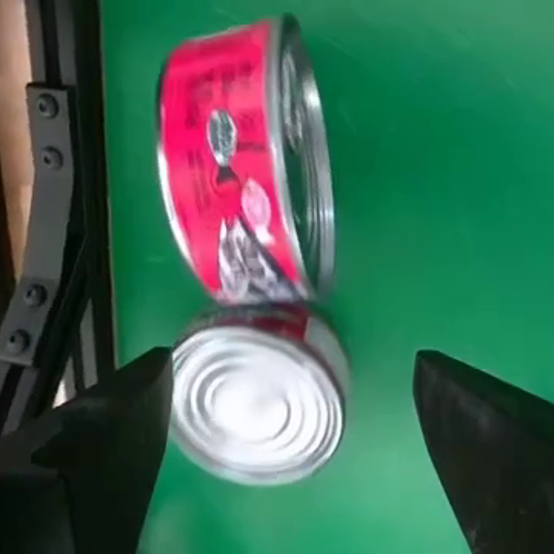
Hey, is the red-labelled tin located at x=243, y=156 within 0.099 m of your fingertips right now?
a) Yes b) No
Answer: a)
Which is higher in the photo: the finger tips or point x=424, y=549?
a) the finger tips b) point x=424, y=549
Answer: a)
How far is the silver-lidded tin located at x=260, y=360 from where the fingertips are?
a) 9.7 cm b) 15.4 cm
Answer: a)
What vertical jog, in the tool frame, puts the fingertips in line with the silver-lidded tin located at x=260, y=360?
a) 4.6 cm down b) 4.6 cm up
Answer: a)
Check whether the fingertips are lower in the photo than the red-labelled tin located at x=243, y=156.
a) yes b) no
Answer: a)
